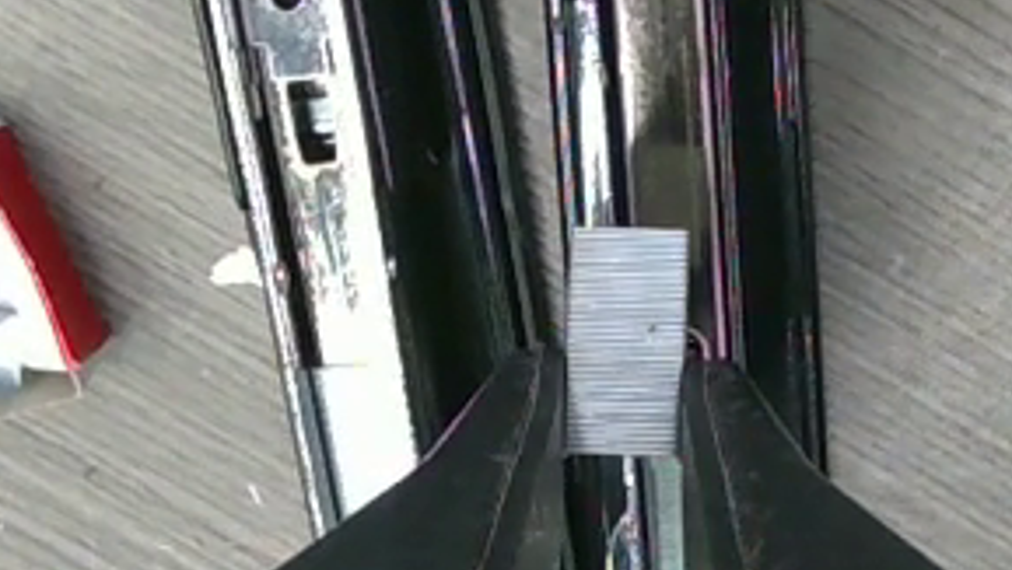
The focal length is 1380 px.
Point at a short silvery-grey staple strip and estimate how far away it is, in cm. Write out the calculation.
Location: (628, 271)
Edges: (628, 229), (628, 456)
Span in pixels = 456 - 229 = 227 px
True span ≈ 2.4 cm
Depth = focal length × true span / span in pixels = 1380 × 2.4 / 227 = 14.6 cm
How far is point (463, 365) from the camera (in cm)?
18.6
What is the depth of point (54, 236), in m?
0.20
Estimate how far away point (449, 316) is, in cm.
18.3
